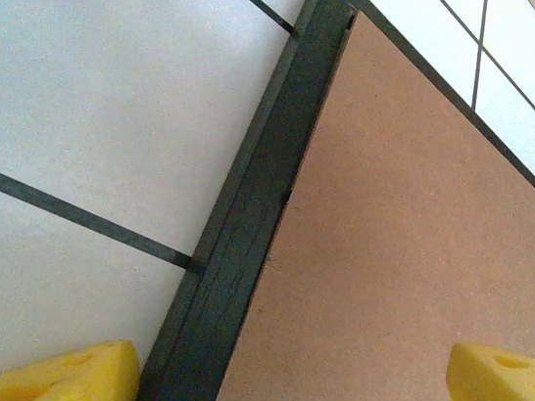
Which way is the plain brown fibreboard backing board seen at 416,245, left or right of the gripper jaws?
Right.
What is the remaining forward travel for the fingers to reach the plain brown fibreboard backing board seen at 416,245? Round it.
8 cm.
